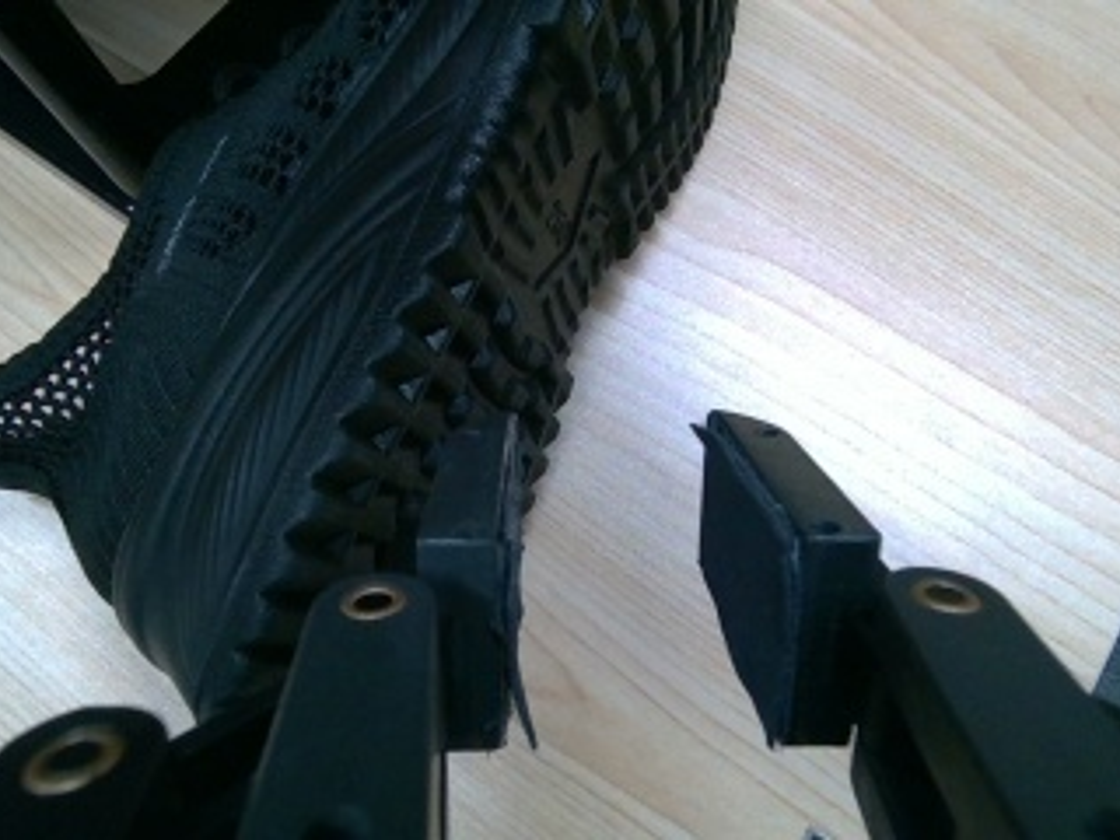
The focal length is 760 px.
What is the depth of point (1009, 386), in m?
0.209
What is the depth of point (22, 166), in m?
0.225
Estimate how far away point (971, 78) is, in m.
0.236
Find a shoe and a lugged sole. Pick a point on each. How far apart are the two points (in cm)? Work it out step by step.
Shoe: pixel (386, 218), depth ~ 12.7 cm
Lugged sole: pixel (572, 159), depth ~ 15.6 cm
Offset across the image ~ 3.7 cm
Depth offset = 15.6 - 12.7 = 2.9 cm
Straight-line distance = sqrt(offset across the image**2 + depth offset**2) = sqrt(3.7**2 + 2.9**2) = 4.7 cm
